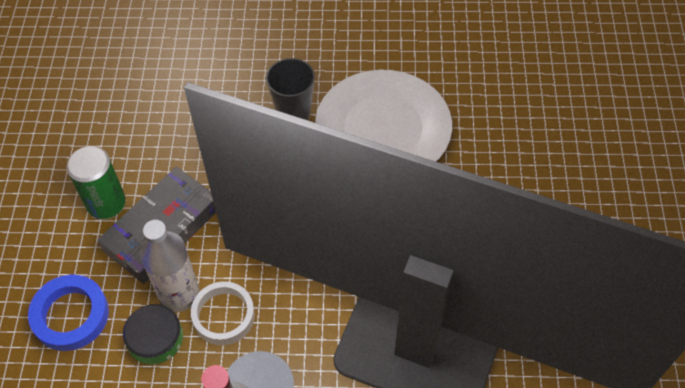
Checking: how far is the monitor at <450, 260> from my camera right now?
It's 1.04 metres away.
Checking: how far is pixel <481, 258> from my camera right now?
It's 1.01 metres away.
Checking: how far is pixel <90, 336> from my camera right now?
It's 1.30 metres away.
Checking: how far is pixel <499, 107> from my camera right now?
It's 1.54 metres away.
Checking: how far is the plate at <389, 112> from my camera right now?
It's 1.53 metres away.
